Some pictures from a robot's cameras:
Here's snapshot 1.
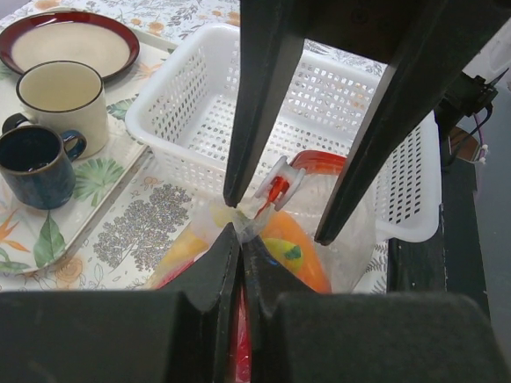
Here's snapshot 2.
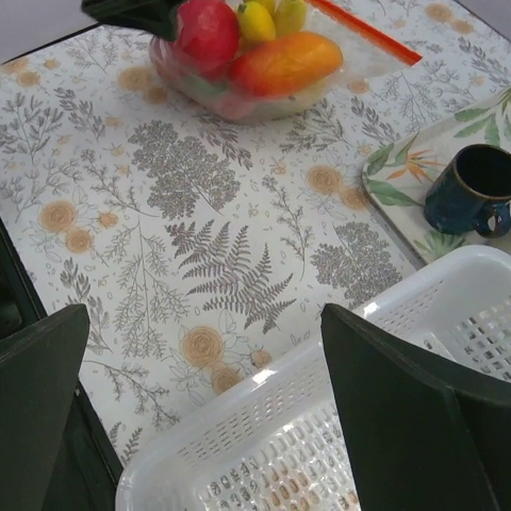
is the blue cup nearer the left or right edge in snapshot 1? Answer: Left
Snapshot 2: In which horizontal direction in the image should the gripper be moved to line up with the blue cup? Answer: Right
